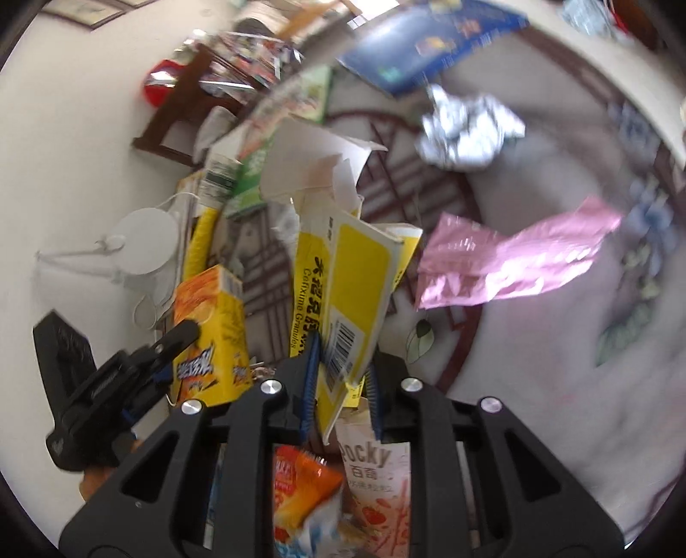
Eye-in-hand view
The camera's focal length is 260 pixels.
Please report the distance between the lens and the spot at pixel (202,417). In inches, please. 2.4 inches
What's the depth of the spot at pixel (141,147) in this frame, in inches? 23.1 inches
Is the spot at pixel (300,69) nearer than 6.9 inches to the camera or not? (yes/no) No
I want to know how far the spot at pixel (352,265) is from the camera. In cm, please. 8.5 centimetres
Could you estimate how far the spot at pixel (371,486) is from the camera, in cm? 12.4 centimetres
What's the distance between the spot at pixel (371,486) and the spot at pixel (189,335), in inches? 6.5 inches
